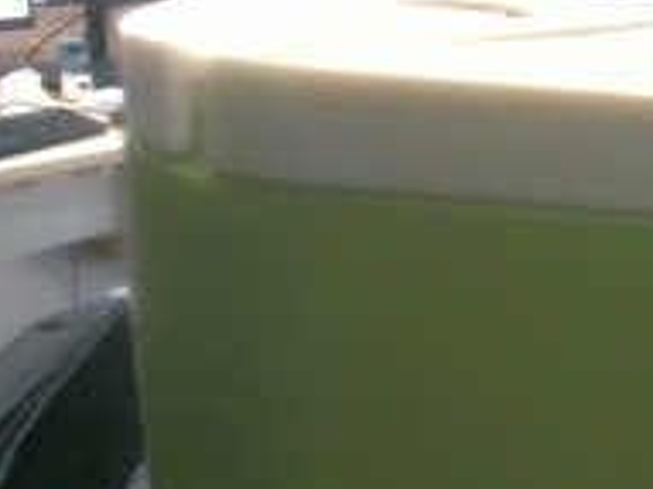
depth to the surface at (x=100, y=193) (centimetres): 169
Euclidean distance the surface at (x=52, y=206) to the surface at (x=11, y=148) (centimetres): 48
lens-to-surface at (x=35, y=59) distance (centimetres): 157
closer to viewer the surface at (x=52, y=206) vs the surface at (x=22, y=295): surface at (x=52, y=206)
